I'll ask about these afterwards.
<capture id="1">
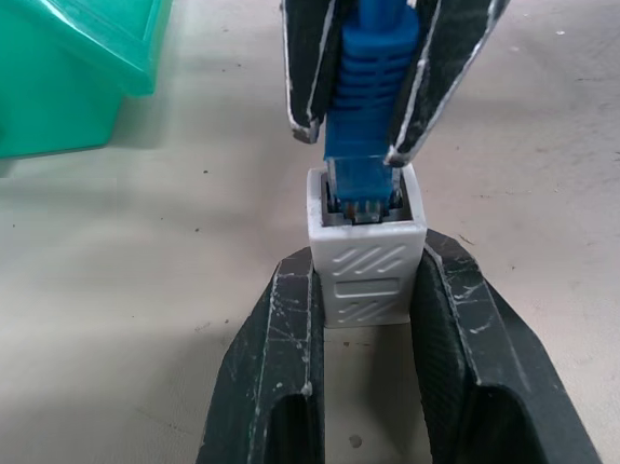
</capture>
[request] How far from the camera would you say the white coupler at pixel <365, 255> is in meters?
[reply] 0.079
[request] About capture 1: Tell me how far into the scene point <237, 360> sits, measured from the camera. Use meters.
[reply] 0.064
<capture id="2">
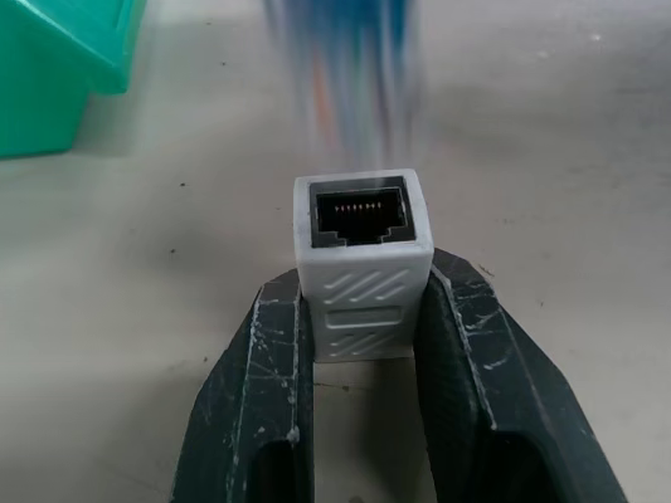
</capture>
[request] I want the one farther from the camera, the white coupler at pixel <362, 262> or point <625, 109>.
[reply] point <625, 109>
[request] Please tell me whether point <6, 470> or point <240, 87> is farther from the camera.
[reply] point <240, 87>
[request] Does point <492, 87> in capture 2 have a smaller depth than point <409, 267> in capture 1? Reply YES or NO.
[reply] NO
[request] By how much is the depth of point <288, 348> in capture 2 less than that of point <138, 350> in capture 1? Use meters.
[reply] 0.026
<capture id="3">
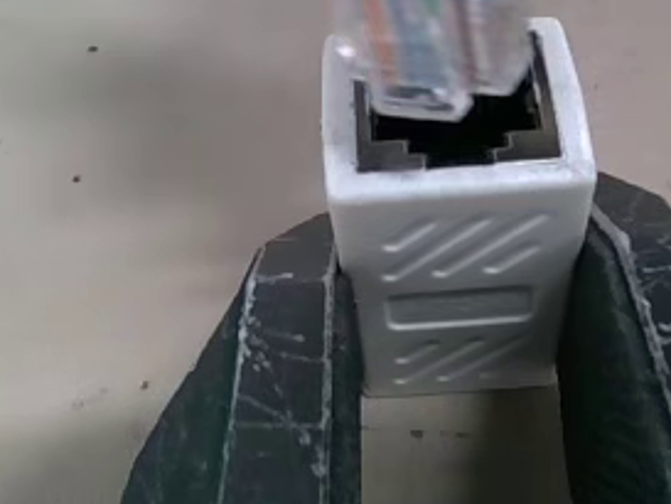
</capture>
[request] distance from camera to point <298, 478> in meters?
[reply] 0.063
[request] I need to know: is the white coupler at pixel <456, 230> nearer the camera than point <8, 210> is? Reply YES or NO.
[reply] YES
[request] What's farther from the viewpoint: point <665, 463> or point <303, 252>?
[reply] point <303, 252>
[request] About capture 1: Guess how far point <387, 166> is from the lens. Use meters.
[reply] 0.071
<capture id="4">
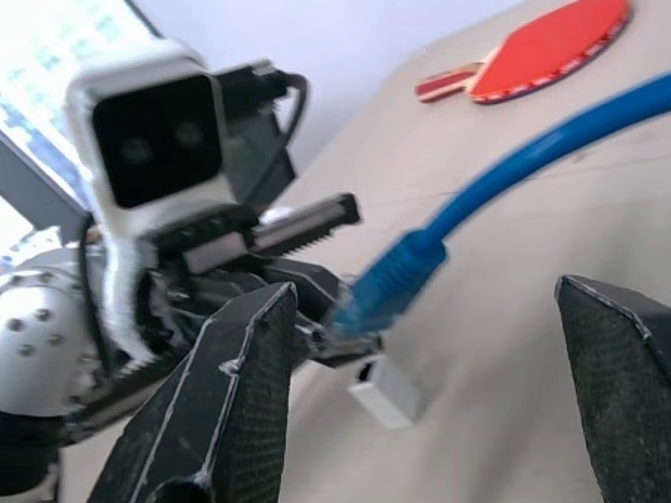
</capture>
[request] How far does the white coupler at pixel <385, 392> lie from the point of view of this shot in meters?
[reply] 0.276
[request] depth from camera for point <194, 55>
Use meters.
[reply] 0.193
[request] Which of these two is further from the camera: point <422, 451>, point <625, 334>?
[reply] point <422, 451>
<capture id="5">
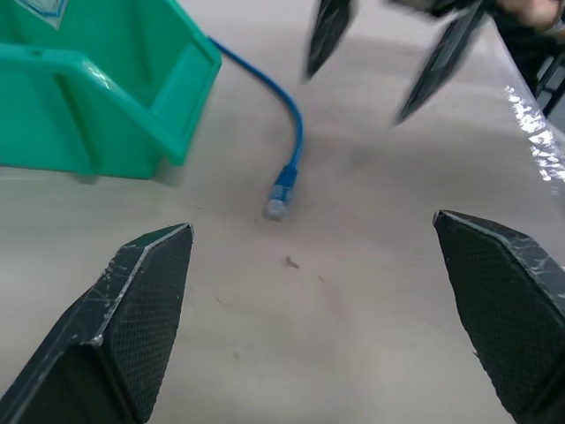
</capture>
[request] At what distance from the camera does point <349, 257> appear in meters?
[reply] 0.171
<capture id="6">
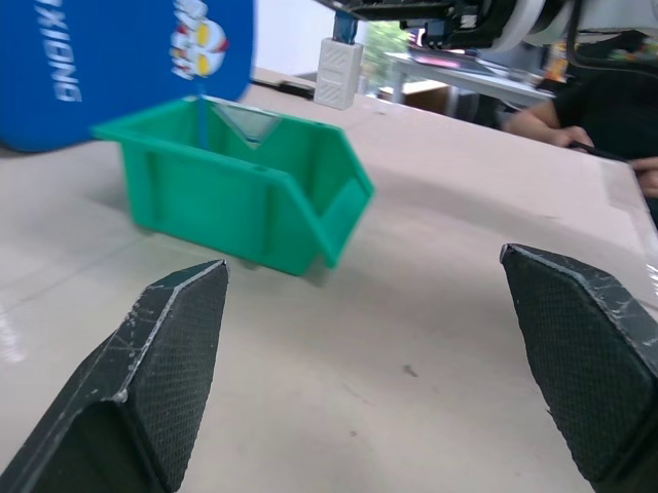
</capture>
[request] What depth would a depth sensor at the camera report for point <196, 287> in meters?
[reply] 0.080
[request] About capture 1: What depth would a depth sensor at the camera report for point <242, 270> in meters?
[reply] 0.105
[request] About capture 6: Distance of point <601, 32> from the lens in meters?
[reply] 0.251
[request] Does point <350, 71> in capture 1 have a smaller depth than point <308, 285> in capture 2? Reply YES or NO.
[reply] YES
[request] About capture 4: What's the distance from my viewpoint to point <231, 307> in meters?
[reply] 0.085
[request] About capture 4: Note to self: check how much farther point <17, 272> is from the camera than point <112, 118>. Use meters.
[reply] 0.094
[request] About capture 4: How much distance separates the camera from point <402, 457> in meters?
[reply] 0.271
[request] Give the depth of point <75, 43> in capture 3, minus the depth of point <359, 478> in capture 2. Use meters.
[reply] 0.045
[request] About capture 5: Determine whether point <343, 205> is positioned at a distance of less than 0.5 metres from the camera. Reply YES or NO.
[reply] YES
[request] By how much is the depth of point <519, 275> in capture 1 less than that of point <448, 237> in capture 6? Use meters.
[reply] 0.246
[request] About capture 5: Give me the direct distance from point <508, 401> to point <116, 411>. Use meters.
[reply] 0.075
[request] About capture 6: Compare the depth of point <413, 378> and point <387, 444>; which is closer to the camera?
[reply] point <387, 444>
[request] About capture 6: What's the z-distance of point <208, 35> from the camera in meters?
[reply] 0.490
